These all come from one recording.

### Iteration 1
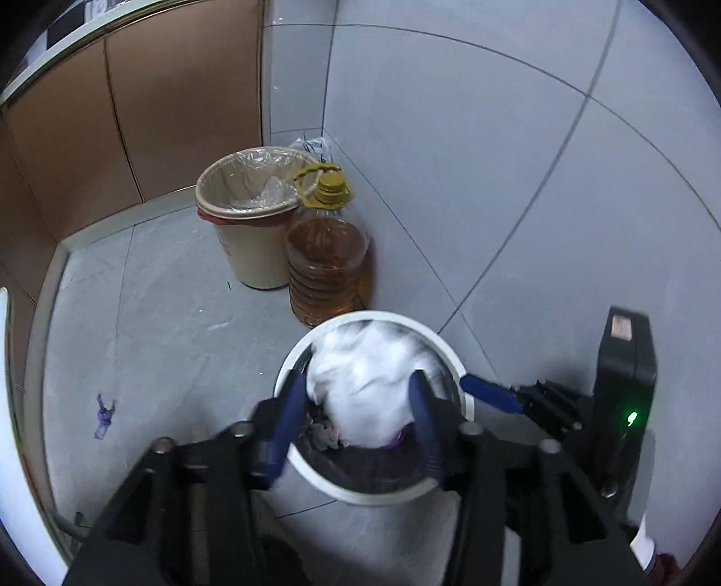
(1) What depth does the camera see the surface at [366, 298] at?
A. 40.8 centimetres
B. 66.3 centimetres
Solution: B
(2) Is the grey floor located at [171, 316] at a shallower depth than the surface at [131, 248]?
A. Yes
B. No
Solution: A
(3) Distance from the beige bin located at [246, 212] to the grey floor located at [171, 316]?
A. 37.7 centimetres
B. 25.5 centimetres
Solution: A

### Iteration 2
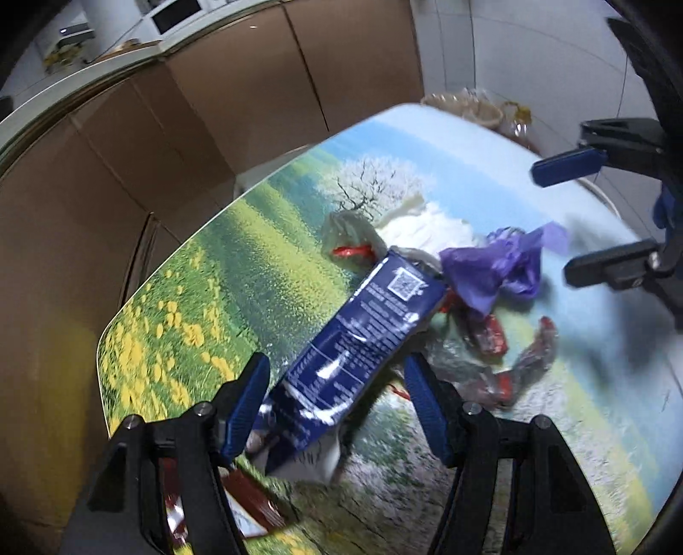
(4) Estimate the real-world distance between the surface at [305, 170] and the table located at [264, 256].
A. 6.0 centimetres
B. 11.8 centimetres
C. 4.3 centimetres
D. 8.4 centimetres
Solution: B
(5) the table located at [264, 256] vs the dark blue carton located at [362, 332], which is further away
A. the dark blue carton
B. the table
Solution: B
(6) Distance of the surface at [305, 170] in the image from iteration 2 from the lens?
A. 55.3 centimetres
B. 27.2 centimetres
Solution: B
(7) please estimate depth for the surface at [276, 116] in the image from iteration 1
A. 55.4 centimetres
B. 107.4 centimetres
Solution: A

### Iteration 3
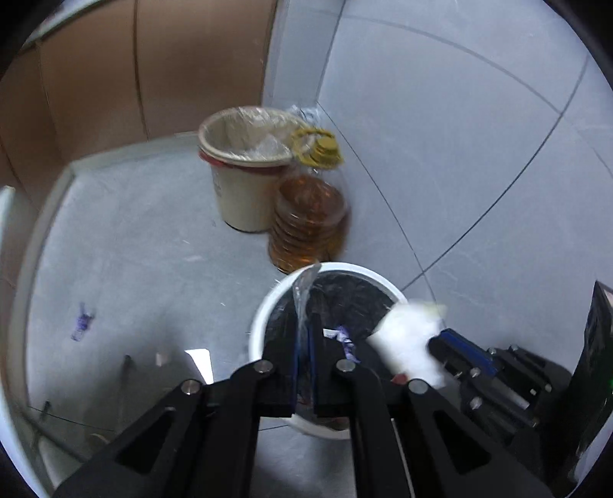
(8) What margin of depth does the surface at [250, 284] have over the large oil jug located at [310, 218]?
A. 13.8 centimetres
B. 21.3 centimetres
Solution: A
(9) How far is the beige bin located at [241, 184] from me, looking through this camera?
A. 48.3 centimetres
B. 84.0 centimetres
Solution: A

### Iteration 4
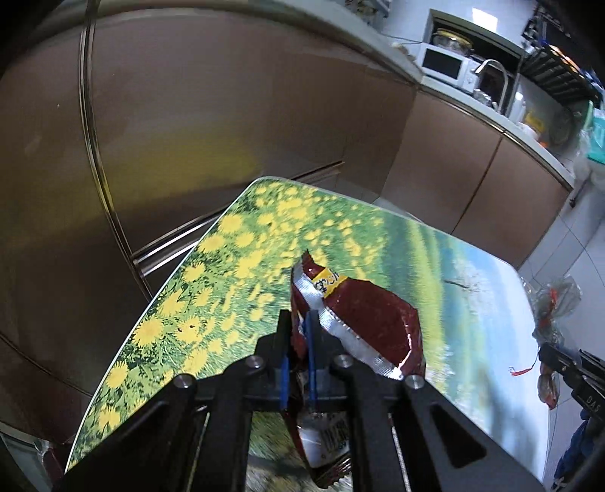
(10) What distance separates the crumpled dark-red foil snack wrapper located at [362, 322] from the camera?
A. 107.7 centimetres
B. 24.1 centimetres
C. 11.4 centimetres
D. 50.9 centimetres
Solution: C
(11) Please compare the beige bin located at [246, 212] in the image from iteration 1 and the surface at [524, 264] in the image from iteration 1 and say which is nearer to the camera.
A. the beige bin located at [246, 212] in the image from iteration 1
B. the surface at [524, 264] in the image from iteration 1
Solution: B
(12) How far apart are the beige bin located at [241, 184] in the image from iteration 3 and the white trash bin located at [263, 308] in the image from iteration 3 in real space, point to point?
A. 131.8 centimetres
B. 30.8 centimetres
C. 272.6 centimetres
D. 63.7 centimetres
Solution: B
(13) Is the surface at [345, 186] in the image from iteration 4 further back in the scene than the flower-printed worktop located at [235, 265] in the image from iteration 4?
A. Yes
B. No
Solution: A
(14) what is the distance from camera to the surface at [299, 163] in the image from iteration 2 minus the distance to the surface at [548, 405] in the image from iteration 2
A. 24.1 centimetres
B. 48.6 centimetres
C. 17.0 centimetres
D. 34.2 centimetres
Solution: C
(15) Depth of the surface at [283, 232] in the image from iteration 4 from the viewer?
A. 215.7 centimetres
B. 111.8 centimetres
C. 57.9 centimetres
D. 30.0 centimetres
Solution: D
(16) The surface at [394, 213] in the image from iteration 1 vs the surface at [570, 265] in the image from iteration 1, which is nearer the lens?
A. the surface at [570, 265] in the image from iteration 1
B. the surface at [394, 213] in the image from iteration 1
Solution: A
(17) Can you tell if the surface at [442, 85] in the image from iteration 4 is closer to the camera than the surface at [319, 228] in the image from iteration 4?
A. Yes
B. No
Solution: B
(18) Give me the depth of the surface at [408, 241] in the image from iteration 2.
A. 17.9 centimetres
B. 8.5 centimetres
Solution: A
